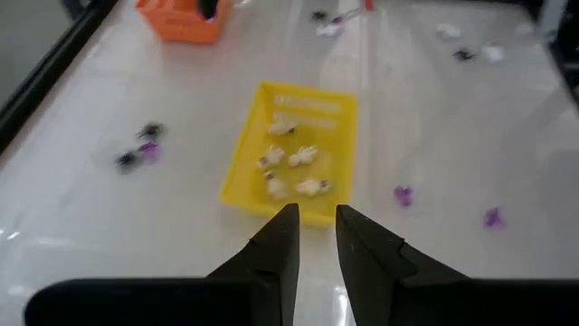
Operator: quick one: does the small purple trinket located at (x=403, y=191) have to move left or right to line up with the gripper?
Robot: Left
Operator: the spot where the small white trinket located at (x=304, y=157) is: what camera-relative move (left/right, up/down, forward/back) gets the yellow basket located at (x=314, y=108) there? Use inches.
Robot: 0.5 inches left, then 2.2 inches down, then 0.3 inches back
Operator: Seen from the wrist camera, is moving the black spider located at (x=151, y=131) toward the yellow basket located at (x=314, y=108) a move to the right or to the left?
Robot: Right
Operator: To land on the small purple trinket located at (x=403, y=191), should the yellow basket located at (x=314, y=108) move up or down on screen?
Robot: Down
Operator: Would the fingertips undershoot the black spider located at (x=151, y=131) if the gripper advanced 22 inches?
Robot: No
